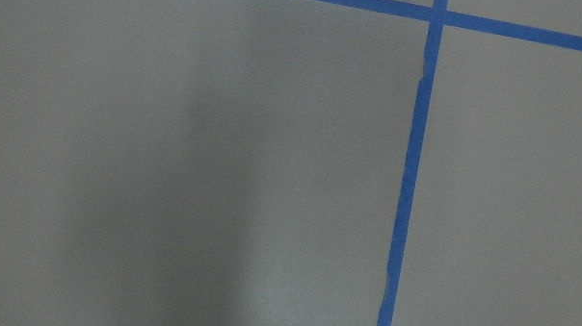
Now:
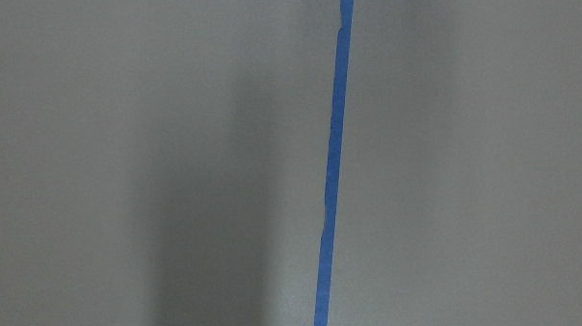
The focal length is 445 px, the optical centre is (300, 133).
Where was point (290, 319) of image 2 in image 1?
out of view
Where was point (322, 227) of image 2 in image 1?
[382, 294]
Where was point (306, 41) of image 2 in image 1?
[384, 88]
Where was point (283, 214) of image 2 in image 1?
[341, 278]
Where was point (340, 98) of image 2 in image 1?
[415, 154]
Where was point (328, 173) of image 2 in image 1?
[394, 236]
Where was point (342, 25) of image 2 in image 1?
[424, 74]
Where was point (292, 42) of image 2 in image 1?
[368, 87]
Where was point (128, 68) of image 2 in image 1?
[177, 97]
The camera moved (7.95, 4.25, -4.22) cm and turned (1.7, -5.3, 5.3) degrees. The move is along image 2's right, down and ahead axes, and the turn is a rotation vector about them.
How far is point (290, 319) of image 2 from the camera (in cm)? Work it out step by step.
Same point in image 1: out of view, so can't triangulate
Estimated depth ≈ 34.1 cm
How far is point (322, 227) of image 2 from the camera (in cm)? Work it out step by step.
Same point in image 1: (382, 294)
Lens distortion: small
Corrected for the turn = (382, 294) rotated by (-1.7, 5.3, -5.3) degrees = (442, 303)
Parallax in x = 442 - 322 = 120 px
Pixels from centre = 442 - 300 = 142 px
Depth = (focal length × move right - pixels from centre × move ahead) / parallax = (445 × 7.95 - 142 × (-4.22)) / 120 = (3537.75 - (-599.24)) / 120 = 4136.99 / 120 = 34.5 cm
